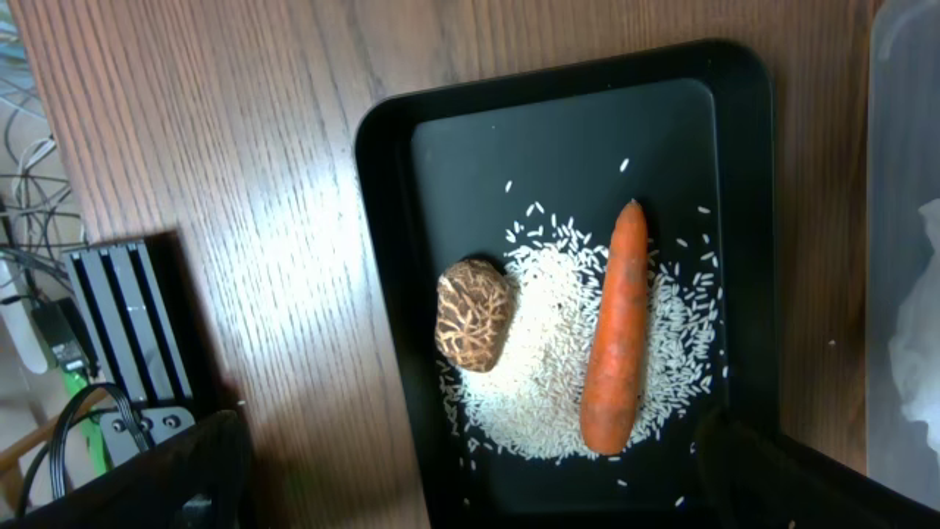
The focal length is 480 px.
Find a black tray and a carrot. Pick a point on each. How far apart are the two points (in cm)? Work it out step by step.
Black tray: pixel (667, 108), depth ≈ 23.7 cm
Carrot: pixel (611, 381), depth ≈ 24.9 cm
Difference across the image ≈ 14.1 cm
Depth difference = 24.9 - 23.7 = 1.2 cm
Distance = √(difference across the image² + depth difference²) = √(14.1² + 1.2²) = 14.2 cm
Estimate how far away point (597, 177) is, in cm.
24.9
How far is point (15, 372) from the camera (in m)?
1.101
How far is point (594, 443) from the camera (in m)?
0.259
